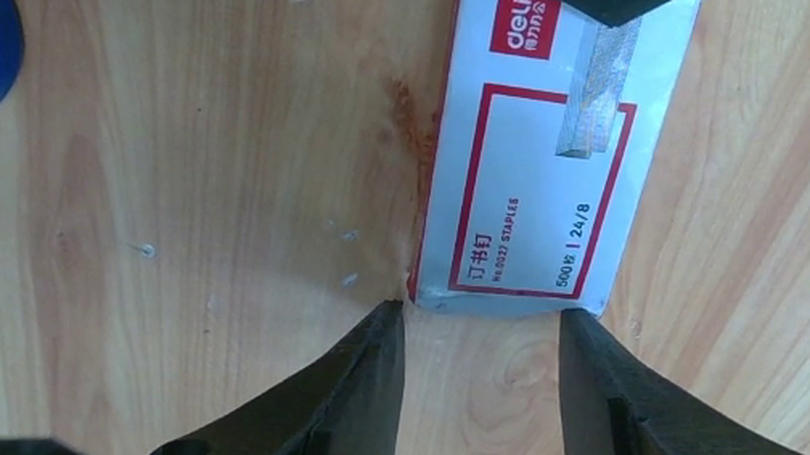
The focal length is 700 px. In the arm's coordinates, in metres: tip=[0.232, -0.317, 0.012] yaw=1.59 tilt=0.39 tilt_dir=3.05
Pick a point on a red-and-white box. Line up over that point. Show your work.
Red-and-white box: at (527, 206)
Going straight down, the gripper lands at: (479, 307)
Gap right in the image ~ 0.009 m
Gap up in the image ~ 0.031 m
Image right, in the arm's axes = (cos(yaw), sin(yaw)) = (cos(1.59), sin(1.59)) = (-0.019, 1.000)
Image up, in the arm's axes = (-sin(yaw), cos(yaw)) = (-1.000, -0.019)
Move = gap right * image right + gap up * image up = 0.009 * (-0.019, 1.000) + 0.031 * (-1.000, -0.019) = (-0.031, 0.008) m
Goal = tip + move = (0.232, -0.317) + (-0.031, 0.008) = (0.201, -0.309) m
Length of the move = sqrt((-0.031)**2 + 0.008**2) = 0.032 m
Lined up before moving (within 0.02 m)? 0.032 >= 0.02, so no
